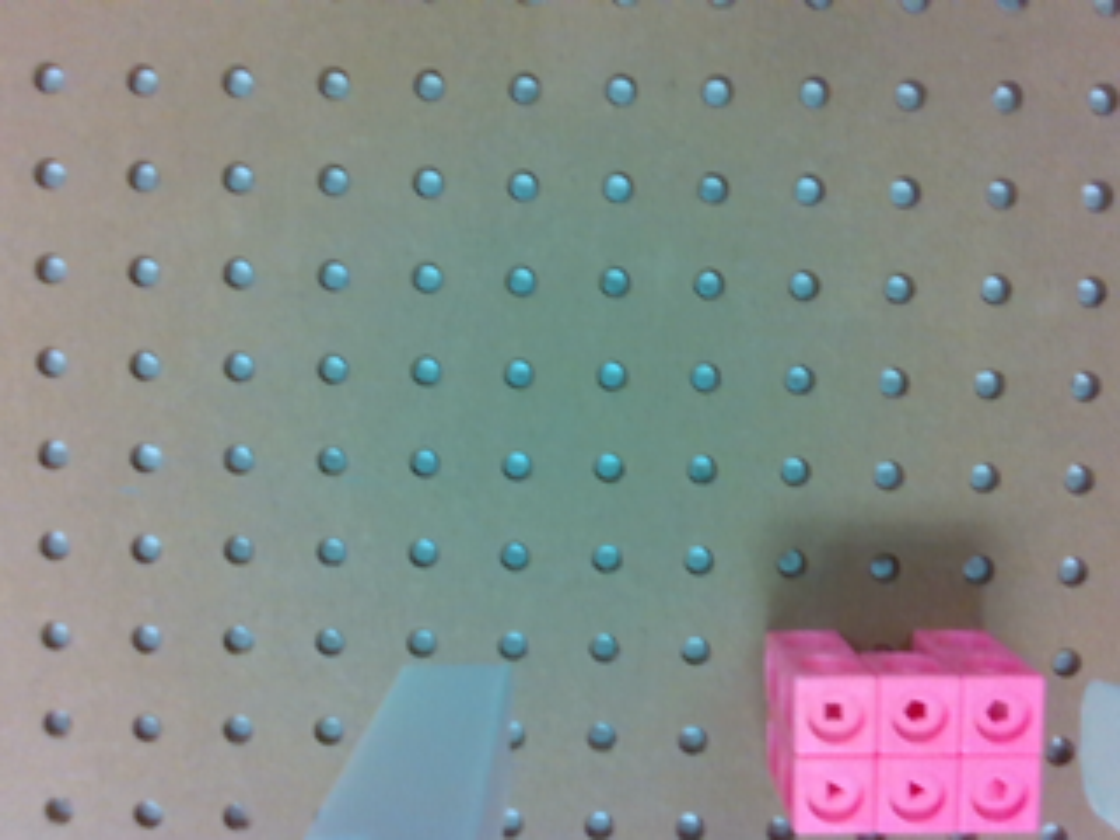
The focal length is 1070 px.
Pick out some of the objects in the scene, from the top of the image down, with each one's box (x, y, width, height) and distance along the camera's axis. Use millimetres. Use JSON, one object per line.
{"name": "pink plastic block", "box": [914, 630, 132, 126], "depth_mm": 260}
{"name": "pink plastic block", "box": [766, 630, 88, 77], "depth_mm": 289}
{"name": "pink plastic block", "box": [861, 651, 101, 105], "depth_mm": 260}
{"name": "pink plastic block", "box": [770, 654, 108, 102], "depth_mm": 262}
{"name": "pink plastic block", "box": [777, 738, 98, 98], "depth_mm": 263}
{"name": "pink plastic block", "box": [959, 756, 84, 77], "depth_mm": 266}
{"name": "pink plastic block", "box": [875, 756, 84, 80], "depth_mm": 264}

